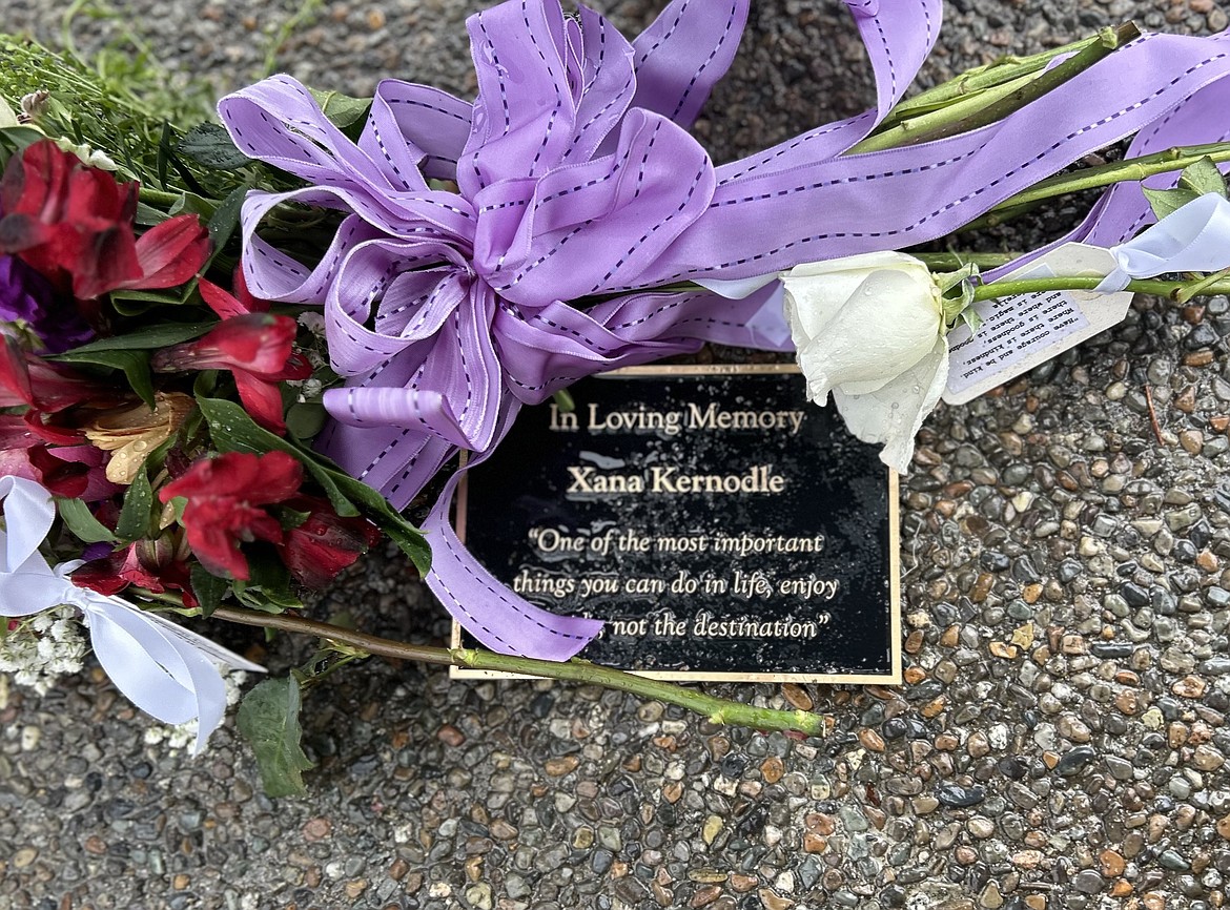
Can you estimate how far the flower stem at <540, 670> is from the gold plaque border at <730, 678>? 71mm
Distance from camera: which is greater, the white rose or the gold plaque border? the gold plaque border
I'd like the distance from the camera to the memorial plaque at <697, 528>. 484mm
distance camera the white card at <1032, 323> 452mm
